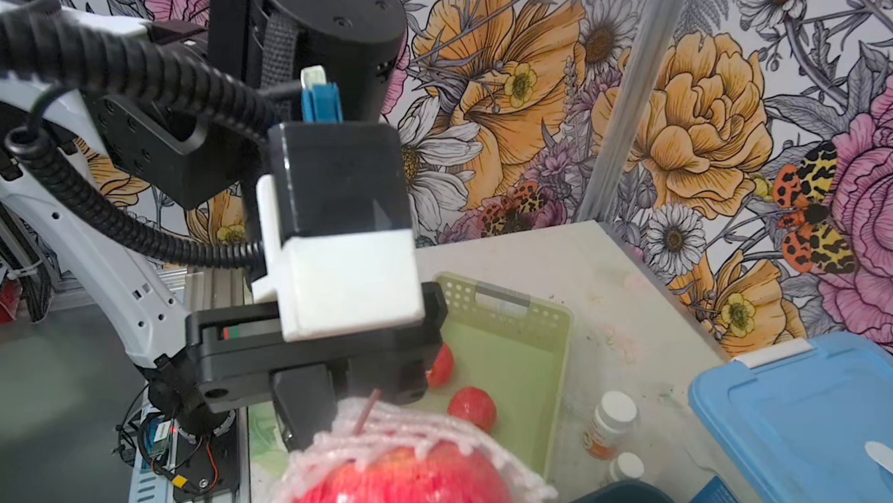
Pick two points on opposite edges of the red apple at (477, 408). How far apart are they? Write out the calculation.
Real size ~ 5.9 cm
Endpoints: (452, 396), (496, 417)
Apparent size = sqrt((496 - 452)**2 + (417 - 396)**2) = 49 px
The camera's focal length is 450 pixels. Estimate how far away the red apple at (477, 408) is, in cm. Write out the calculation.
Depth = focal length * real size / apparent size = 450 * 5.9 / 49 = 54.2 cm
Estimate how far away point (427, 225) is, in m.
0.860
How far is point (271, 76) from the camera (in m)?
0.190
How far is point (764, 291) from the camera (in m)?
0.663
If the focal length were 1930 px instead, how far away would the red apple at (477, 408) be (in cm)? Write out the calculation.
Depth = focal length * real size / apparent size = 1930 * 5.9 / 49 = 232.4 cm
